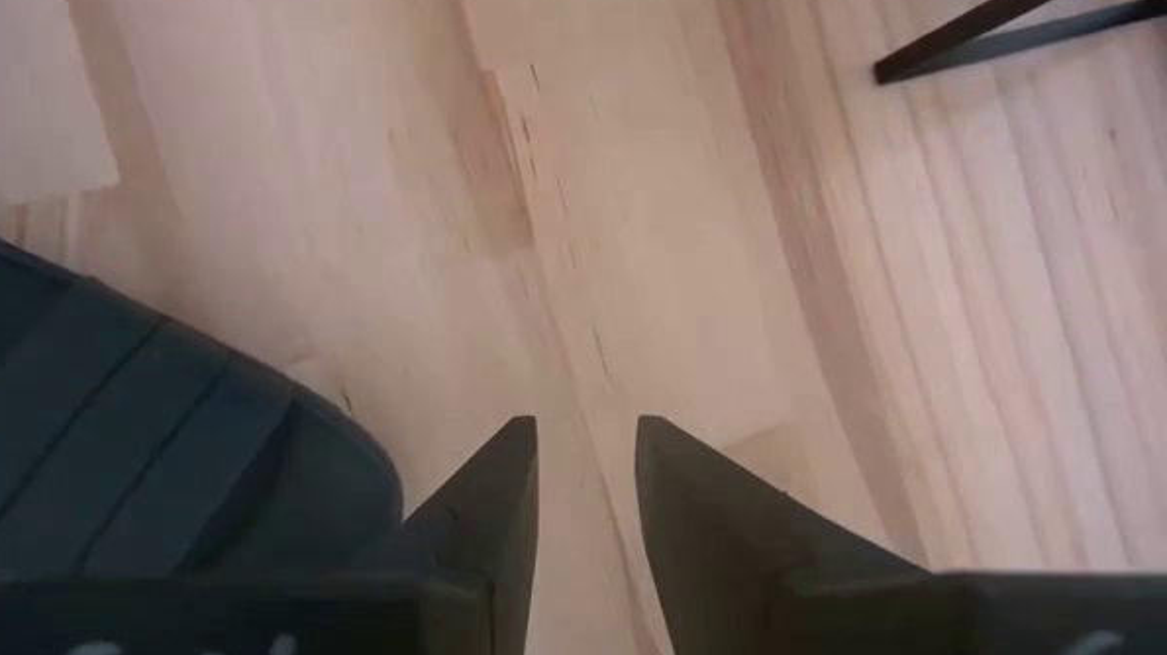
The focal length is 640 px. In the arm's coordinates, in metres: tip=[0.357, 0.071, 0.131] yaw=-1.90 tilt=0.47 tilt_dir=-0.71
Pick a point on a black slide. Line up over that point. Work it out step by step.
Black slide: at (128, 453)
Spot straight below the gripper: (494, 399)
Gap right in the image ≈ -0.108 m
Gap up in the image ≈ -0.013 m
Image right, in the arm's axes = (cos(yaw), sin(yaw)) = (cos(-1.90), sin(-1.90)) = (-0.323, -0.946)
Image up, in the arm's axes = (-sin(yaw), cos(yaw)) = (0.946, -0.323)
Move = gap right * image right + gap up * image up = -0.108 * (-0.323, -0.946) + (-0.013) * (0.946, -0.323) = (0.023, 0.106) m
New position = tip + move = (0.357, 0.071) + (0.023, 0.106) = (0.380, 0.177) m
Length of the move = sqrt(0.023^2 + 0.106^2) = 0.108 m
Lined up already (within 0.02 m)? 0.108 >= 0.02, so no
